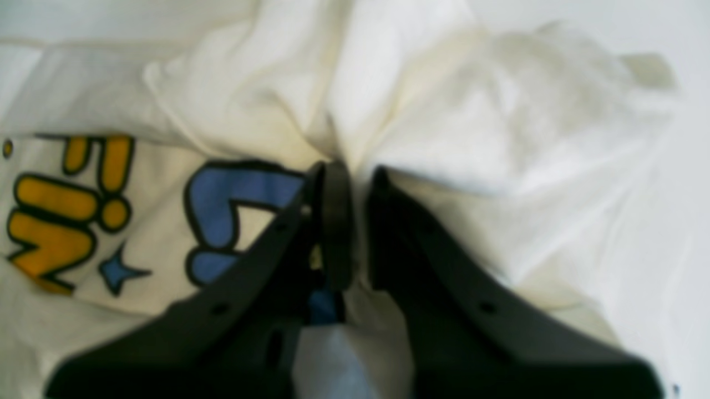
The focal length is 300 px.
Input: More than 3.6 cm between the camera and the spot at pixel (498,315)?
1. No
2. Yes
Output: 2
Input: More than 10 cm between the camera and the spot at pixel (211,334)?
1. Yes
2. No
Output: 2
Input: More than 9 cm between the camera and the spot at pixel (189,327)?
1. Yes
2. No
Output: 2
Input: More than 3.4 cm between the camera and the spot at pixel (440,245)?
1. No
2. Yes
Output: 2
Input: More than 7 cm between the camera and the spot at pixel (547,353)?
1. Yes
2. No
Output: 2
